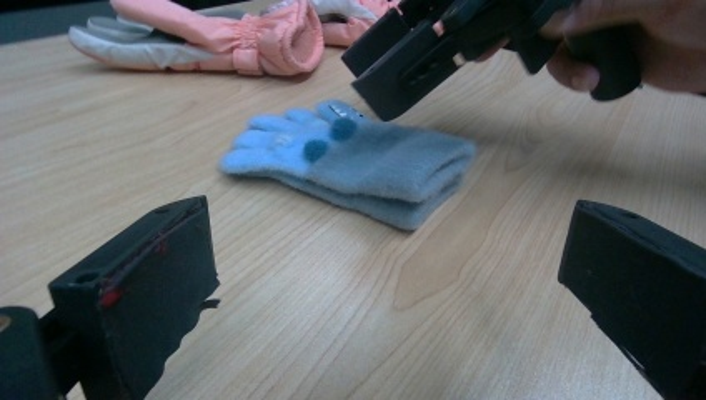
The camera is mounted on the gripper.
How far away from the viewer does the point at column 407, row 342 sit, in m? about 0.136 meters
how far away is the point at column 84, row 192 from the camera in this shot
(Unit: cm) about 19.5 centimeters
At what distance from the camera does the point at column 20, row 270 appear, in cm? about 15.4 centimeters
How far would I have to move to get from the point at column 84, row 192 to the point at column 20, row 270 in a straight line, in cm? about 5.4 centimeters
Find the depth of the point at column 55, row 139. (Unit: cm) about 23.4 centimeters
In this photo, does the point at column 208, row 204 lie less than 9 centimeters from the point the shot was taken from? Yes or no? no
